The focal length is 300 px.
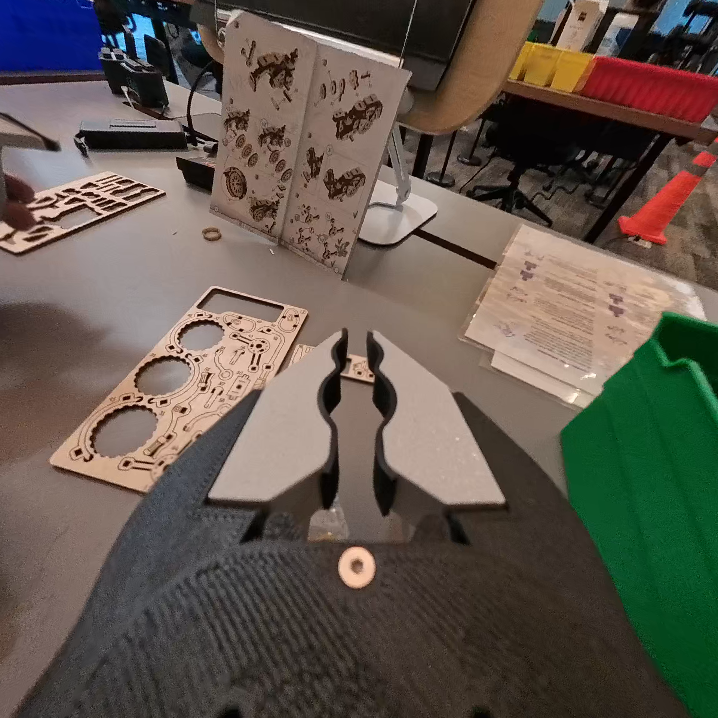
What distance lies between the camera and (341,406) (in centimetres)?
20.9

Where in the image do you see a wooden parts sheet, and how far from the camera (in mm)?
(175, 389), 202 mm

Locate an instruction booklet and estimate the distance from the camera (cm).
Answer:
(303, 155), 28.1 cm

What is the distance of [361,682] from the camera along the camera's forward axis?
3.9 cm

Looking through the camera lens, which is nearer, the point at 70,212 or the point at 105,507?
the point at 105,507

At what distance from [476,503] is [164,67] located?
32.72 inches

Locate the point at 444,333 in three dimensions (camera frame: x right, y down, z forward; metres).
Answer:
(0.077, -0.023, 0.270)

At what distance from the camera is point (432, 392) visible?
0.308 feet

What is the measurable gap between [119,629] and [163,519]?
1.7 centimetres

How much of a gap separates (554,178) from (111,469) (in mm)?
3517

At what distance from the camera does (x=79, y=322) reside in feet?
0.746

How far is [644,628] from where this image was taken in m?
0.116

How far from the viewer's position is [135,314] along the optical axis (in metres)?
0.239

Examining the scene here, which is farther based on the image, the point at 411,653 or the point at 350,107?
the point at 350,107

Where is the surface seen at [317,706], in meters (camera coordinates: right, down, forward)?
(-0.005, 0.043, 0.037)

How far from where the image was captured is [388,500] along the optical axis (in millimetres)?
76

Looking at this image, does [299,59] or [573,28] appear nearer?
[299,59]

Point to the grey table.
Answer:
[116,272]

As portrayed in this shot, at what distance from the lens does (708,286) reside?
1.897 meters

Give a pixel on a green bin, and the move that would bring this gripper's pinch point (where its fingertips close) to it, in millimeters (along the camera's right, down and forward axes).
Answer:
(641, 447), offset (131, 55, -13)

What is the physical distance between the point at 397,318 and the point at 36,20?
0.923 m
